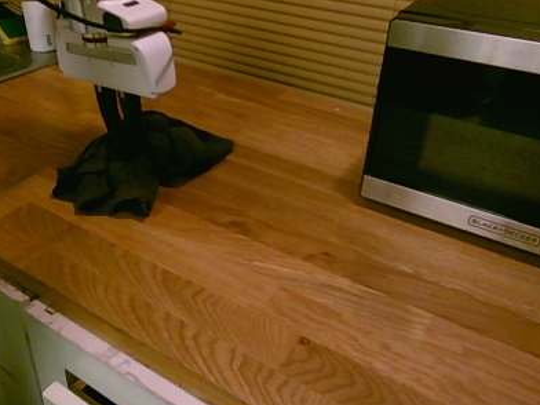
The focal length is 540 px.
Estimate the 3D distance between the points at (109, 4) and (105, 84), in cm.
11.4
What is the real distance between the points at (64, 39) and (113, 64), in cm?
10.0
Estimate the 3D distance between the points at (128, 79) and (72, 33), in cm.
11.1
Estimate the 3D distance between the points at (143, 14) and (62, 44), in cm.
16.8
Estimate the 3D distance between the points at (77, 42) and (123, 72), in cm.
8.9
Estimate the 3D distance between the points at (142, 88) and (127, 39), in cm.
6.3
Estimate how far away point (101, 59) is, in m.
0.689
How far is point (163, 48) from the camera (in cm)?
63.5
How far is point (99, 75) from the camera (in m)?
0.704
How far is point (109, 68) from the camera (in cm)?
68.4
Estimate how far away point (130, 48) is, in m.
0.640
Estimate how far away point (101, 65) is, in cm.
69.3
